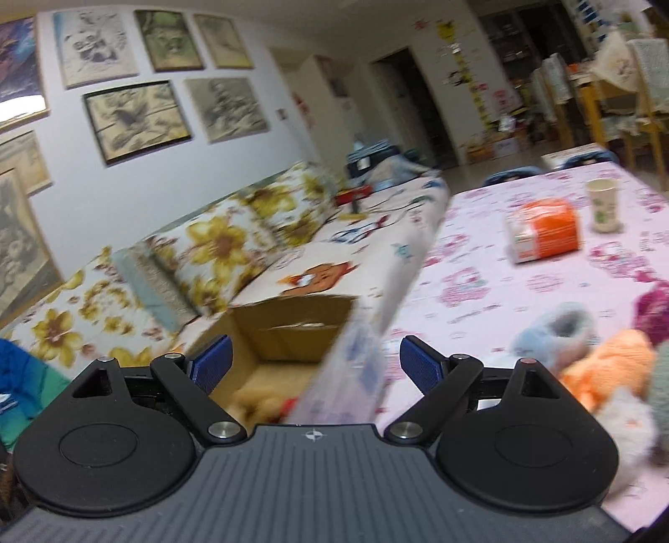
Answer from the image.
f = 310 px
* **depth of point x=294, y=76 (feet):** 9
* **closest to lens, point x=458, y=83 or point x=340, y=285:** point x=340, y=285
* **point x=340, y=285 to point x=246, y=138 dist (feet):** 4
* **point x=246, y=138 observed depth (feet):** 6
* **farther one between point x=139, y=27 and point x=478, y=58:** point x=478, y=58
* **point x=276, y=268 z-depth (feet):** 4
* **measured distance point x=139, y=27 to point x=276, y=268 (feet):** 5
